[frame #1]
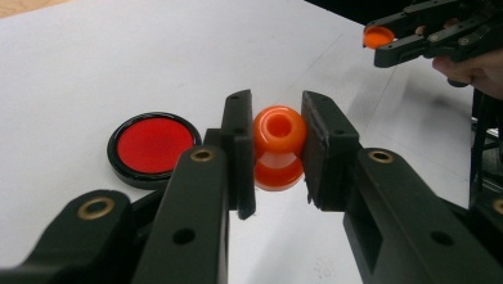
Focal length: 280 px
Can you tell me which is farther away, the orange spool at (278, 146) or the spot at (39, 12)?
the spot at (39, 12)
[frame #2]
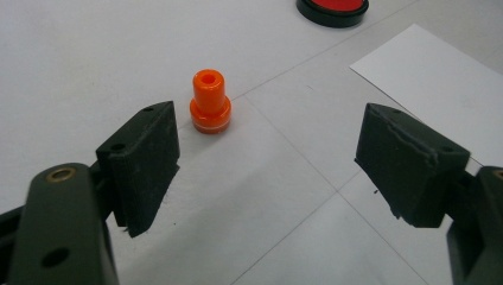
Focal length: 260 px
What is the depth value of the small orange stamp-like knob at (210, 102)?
14.7 centimeters
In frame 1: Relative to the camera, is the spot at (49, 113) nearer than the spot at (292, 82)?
yes
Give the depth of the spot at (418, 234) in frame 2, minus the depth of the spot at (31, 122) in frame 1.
-8.0 centimeters
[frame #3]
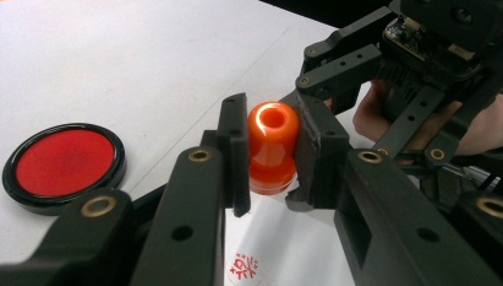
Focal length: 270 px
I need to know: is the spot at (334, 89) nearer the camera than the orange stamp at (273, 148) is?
no
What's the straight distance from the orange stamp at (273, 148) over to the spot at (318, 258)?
11.5 centimeters
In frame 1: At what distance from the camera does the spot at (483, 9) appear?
23.1 centimeters
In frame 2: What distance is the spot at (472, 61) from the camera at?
23.0 centimeters
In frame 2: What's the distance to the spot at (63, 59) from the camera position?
18.9 centimeters
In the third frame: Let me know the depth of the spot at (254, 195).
19.6 centimeters
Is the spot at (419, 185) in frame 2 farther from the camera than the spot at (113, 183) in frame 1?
no
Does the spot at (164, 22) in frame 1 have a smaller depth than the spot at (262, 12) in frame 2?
no
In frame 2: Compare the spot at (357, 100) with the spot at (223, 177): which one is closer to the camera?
the spot at (223, 177)
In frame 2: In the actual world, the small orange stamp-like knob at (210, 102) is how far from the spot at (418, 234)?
13.8 centimeters
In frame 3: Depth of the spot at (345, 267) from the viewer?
17.2 centimeters
